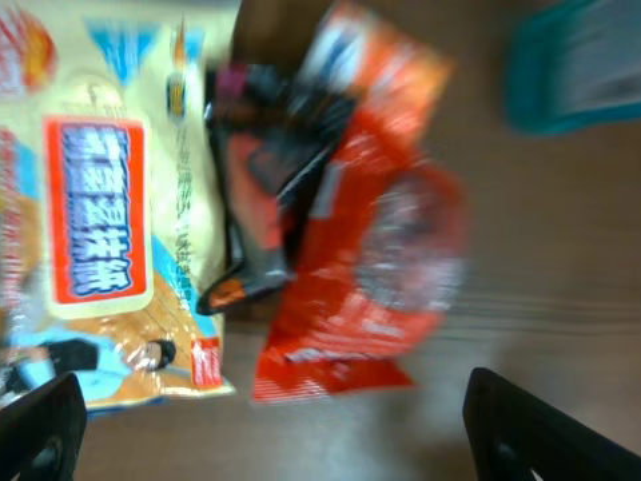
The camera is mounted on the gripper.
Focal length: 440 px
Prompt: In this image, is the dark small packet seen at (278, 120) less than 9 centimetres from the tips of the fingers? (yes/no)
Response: no

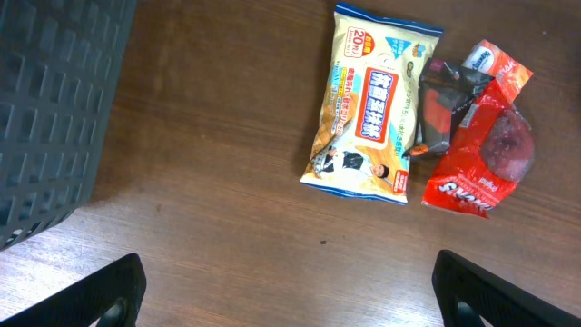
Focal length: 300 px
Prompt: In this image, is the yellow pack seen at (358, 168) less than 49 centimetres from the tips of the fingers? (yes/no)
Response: yes

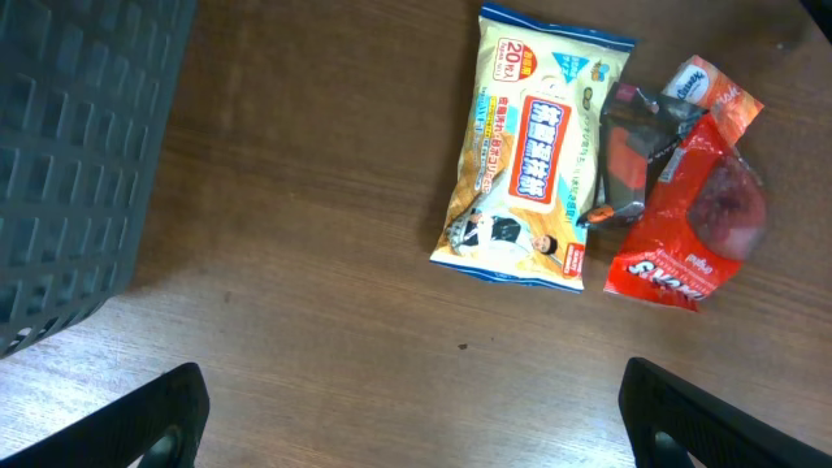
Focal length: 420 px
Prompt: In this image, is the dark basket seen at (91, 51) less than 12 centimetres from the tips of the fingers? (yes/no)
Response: no

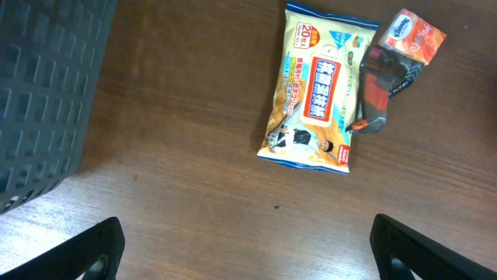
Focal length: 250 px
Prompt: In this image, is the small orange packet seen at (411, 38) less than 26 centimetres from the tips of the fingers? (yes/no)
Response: no

